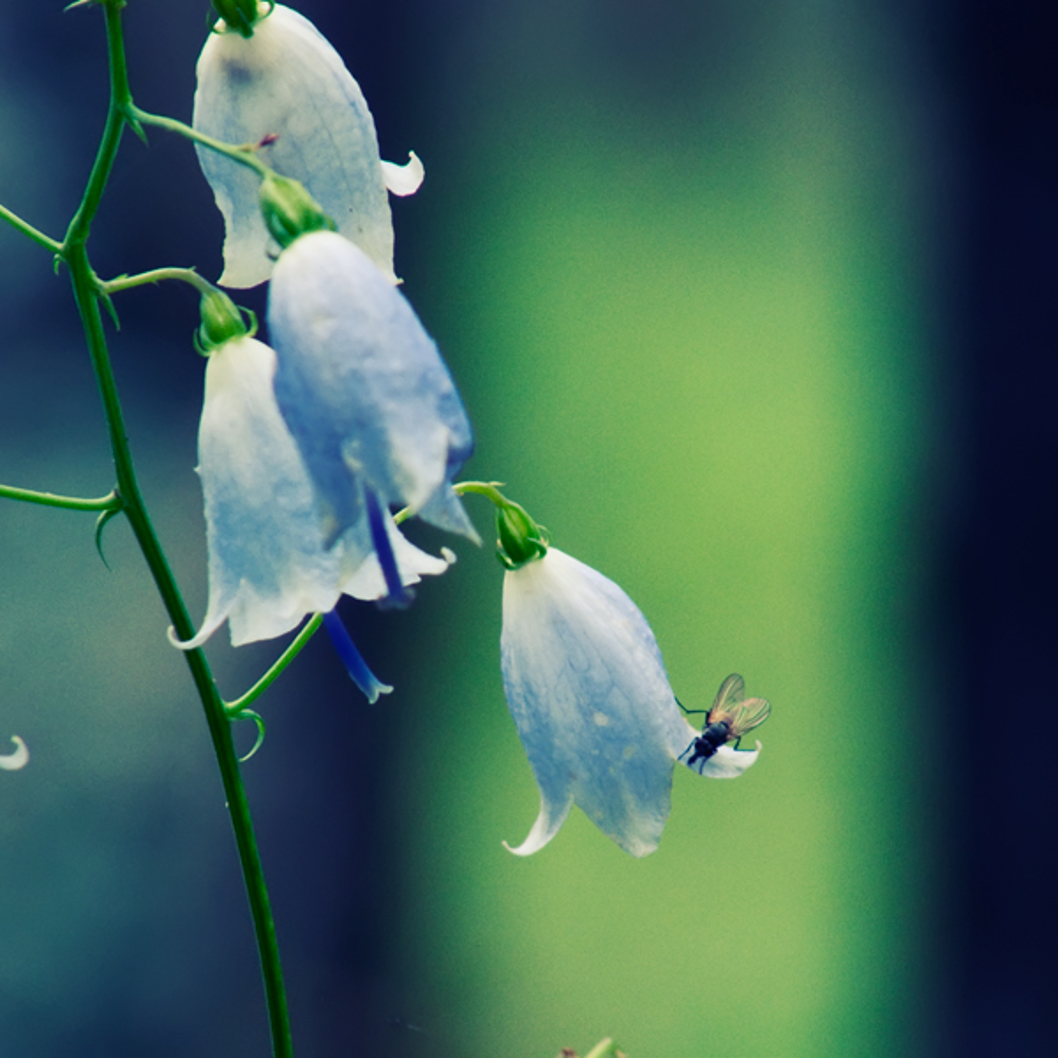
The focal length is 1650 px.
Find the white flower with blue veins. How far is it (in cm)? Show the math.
Location: (277, 519)
Opposite edges: (210, 353), (369, 699)
Apparent span = √((369 - 210)² + (699 - 353)²) = 381 px
Physical span ≈ 1.9 cm
Depth = focal length × physical span / apparent span = 1650 × 1.9 / 381 = 8.2 cm
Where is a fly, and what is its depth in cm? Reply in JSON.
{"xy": [725, 722], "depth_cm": 10.3}
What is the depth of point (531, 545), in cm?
9.4
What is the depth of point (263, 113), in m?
0.09
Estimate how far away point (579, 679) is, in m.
0.09
